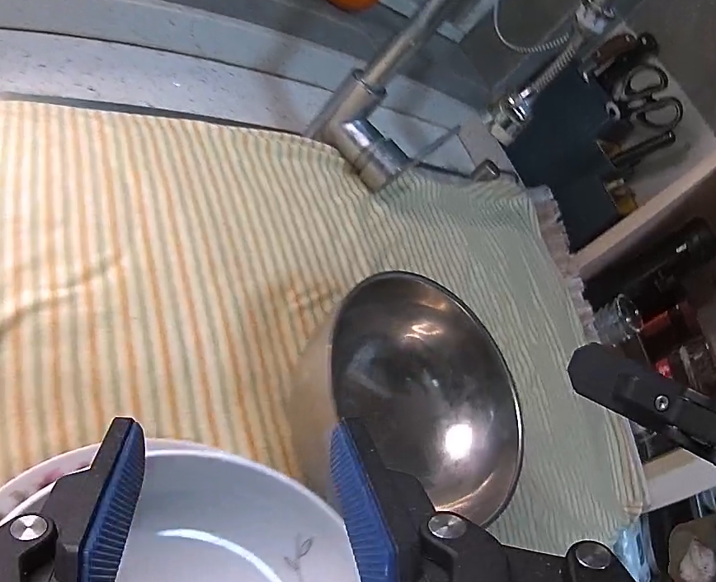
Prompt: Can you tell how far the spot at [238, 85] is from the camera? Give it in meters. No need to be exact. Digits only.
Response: 0.47

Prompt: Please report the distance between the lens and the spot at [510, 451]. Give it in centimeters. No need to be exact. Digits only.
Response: 28

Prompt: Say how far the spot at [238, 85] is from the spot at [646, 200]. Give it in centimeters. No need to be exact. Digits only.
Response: 58

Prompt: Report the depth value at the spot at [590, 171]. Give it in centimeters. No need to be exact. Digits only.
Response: 64

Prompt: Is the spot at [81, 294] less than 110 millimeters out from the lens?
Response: nope

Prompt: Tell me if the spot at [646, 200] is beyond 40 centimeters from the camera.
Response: yep

